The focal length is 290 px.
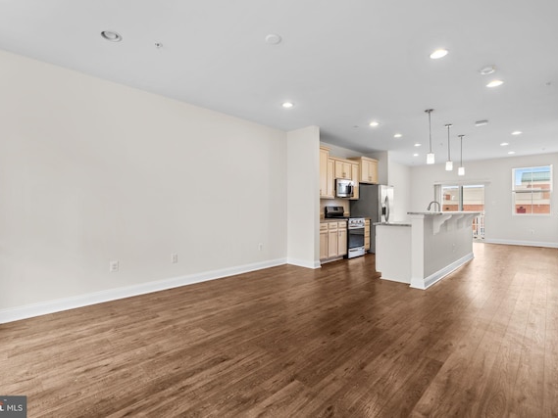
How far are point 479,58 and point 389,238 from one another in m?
2.71

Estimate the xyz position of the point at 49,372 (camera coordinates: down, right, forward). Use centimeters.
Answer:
(119, -166, 209)

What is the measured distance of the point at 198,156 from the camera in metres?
4.64

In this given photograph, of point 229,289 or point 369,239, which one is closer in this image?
point 229,289

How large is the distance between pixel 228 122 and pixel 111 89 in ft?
6.07

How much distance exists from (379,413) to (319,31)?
2953mm

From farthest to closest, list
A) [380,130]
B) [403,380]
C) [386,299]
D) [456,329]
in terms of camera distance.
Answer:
[380,130] → [386,299] → [456,329] → [403,380]

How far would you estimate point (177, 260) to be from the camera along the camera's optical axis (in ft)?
14.4

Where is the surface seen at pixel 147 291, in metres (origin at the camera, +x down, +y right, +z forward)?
(1.14, -1.82, 4.03)

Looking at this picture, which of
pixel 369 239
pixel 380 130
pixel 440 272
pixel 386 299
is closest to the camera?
pixel 386 299

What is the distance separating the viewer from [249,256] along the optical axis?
5.40 meters

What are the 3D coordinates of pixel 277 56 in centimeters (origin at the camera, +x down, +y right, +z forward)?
(-161, -2, 310)

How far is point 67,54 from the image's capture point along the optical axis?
120 inches

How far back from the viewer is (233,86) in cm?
388

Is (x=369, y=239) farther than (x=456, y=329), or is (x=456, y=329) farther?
(x=369, y=239)

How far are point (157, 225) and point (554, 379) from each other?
429 centimetres

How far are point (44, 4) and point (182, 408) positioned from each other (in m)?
3.14

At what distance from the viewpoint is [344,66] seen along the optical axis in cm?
333

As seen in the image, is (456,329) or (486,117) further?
(486,117)

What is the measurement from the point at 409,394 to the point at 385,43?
294 cm

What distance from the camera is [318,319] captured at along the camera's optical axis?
3119 mm

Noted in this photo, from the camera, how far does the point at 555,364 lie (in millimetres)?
2263

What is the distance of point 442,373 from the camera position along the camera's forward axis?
6.98ft
